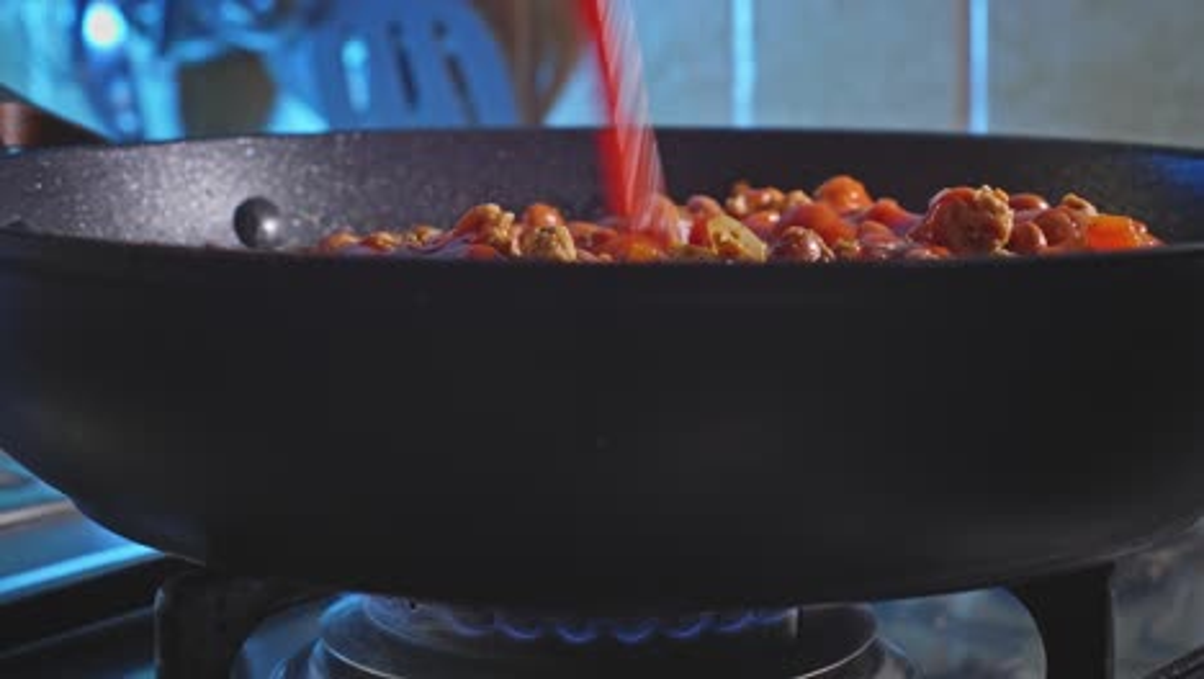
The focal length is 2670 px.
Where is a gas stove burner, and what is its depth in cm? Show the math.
Location: (567, 628)
Endpoints: (366, 608), (788, 628)
Size in the image = sqrt((788 - 366)^2 + (628 - 608)^2) = 422 px
True size ≈ 9.1 cm
Distance from the camera = focal length * true size / size in the image = 2670 * 9.1 / 422 = 57.6 cm
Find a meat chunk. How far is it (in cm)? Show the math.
Location: (968, 219)
Endpoints: (912, 235), (1014, 214)
Size in the image = sqrt((1014 - 912)^2 + (235 - 214)^2) = 104 px
True size ≈ 2.3 cm
Distance from the camera = focal length * true size / size in the image = 2670 * 2.3 / 104 = 59.0 cm
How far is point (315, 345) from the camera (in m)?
0.46
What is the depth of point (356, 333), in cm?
46.0
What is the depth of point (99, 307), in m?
0.48
